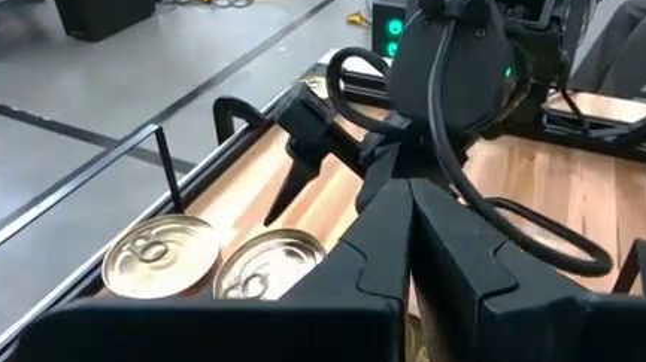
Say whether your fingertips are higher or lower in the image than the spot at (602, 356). higher
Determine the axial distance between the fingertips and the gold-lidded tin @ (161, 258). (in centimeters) 21.4
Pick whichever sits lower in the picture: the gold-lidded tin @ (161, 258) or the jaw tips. the gold-lidded tin @ (161, 258)
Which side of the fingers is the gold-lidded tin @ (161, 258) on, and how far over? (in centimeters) 17.0 to the left
